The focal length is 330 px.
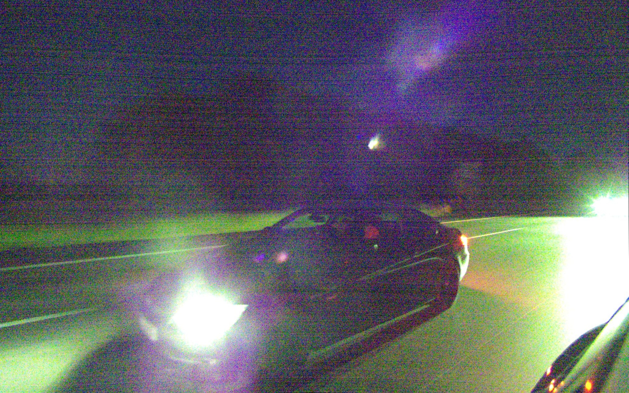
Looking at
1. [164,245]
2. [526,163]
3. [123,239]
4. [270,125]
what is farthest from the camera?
[526,163]

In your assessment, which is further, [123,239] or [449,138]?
[449,138]

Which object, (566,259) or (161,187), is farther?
(161,187)

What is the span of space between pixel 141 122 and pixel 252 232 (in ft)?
41.3

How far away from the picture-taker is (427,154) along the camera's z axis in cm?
4278

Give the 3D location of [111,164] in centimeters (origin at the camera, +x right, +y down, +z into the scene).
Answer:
(-1371, -189, 2245)

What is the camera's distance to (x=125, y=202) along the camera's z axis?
21.8 m

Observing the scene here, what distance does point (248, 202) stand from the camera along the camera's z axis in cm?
2614

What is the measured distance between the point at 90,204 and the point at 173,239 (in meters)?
16.4

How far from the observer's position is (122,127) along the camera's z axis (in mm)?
22710

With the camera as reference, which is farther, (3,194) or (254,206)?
(3,194)

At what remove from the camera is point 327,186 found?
28.9m

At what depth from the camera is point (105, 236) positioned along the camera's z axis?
11114mm

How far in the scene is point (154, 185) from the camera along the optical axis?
851 inches

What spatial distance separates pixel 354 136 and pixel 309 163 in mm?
5850

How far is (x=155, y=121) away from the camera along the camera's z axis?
2142 cm

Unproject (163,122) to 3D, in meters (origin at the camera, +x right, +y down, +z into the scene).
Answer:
(-10.07, -4.63, 22.39)

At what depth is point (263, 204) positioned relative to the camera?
25.6 metres

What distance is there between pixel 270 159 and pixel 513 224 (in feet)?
52.7

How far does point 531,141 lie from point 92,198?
286 ft

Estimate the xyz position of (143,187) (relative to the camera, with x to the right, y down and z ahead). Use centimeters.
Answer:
(-1157, -35, 2255)

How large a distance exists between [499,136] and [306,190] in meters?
59.8

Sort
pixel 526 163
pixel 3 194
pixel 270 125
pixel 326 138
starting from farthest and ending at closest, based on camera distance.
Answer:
1. pixel 526 163
2. pixel 3 194
3. pixel 326 138
4. pixel 270 125
